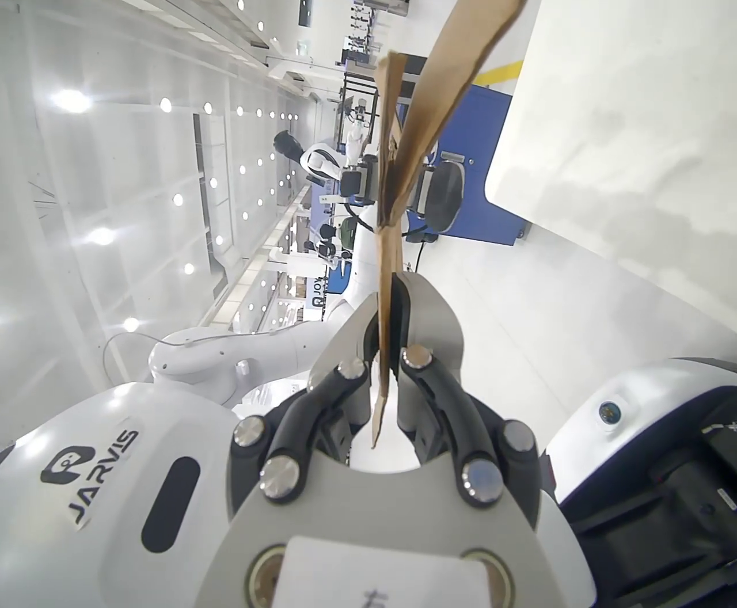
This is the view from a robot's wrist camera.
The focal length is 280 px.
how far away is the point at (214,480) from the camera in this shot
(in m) Around 0.219 m.
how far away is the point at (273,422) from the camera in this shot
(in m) Around 0.076 m.
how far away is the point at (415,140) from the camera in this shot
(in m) Around 0.081 m.
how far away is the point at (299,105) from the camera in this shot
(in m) Around 6.915 m.
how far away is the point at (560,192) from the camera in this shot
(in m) Around 0.402 m.
